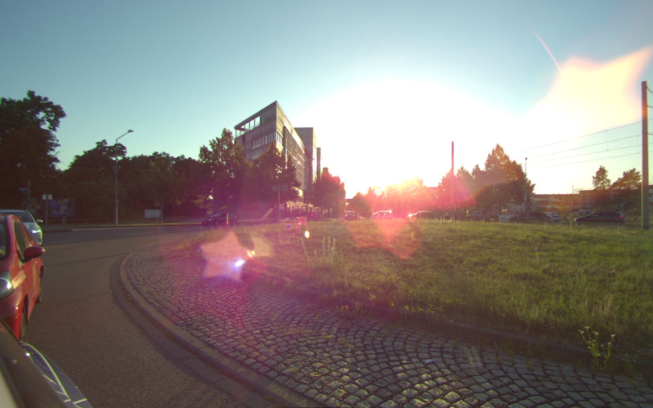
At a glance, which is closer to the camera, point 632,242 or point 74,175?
point 632,242

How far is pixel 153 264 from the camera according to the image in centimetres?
877

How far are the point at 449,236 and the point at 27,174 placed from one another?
45696 mm

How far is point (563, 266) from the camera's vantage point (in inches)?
258

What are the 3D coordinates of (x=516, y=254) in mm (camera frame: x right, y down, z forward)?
(4847, 1250, 8429)

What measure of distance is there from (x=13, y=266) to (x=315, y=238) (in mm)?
10345

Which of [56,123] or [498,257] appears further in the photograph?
[56,123]

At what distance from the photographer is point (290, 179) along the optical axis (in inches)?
2168

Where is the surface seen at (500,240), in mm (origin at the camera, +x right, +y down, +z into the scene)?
(6011, 1229, 11424)

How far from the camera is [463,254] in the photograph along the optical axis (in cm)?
817

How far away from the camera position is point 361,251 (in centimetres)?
946

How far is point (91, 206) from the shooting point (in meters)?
50.4

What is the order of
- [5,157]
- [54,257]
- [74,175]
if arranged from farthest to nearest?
[74,175], [5,157], [54,257]

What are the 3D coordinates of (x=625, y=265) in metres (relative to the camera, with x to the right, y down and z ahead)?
(5.78, 1.15, 6.45)

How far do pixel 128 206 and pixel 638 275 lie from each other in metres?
70.2

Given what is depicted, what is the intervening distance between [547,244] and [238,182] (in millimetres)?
40153

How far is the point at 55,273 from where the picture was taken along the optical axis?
8.12 m

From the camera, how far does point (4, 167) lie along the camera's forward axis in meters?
38.3

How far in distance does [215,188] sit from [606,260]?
43.7 meters

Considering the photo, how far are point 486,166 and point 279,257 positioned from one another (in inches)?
2852

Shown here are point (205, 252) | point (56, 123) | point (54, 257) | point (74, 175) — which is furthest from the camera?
point (74, 175)

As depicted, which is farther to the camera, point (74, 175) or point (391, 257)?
point (74, 175)

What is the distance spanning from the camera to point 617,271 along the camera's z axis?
5.86m
